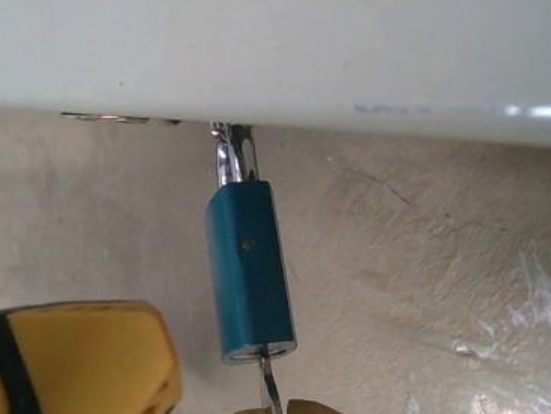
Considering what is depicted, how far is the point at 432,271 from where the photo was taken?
13.5 cm

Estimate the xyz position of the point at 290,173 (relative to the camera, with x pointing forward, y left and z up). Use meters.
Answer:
(0.172, -0.004, 0.010)

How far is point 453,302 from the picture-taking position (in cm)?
13.1

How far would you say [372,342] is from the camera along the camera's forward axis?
0.151 metres

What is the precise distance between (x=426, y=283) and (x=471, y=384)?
24 millimetres

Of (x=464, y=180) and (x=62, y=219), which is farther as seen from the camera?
(x=62, y=219)

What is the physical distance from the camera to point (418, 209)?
0.449 feet

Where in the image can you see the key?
(272, 393)

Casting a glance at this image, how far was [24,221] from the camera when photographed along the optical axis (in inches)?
15.64

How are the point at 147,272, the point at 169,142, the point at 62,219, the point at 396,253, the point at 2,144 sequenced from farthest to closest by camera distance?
the point at 2,144 > the point at 62,219 > the point at 147,272 > the point at 169,142 > the point at 396,253

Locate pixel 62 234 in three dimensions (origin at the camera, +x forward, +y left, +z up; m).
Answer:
(0.337, 0.121, -0.016)

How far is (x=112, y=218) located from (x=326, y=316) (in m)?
0.149

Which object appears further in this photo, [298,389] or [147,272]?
[147,272]

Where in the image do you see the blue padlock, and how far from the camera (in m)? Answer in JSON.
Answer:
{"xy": [251, 271], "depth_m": 0.087}

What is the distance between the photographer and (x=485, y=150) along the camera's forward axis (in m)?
0.122

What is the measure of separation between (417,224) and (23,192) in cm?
32.7

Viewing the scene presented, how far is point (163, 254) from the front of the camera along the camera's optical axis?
239 mm

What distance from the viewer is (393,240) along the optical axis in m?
0.143

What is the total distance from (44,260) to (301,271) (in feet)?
0.820
